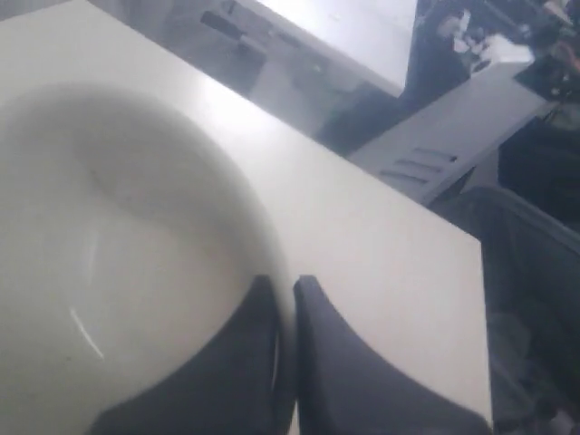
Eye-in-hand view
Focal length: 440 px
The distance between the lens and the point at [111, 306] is 15.5 cm.
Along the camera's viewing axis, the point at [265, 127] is 64.7 cm out.
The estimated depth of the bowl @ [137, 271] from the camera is 15.8 cm.
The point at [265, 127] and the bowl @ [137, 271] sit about 50.6 cm from each other.
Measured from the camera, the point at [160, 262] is 15.9 cm away.
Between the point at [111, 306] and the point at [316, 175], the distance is 47.7 cm.
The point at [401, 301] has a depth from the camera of 51.6 cm.
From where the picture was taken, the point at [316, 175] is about 61.7 cm away.
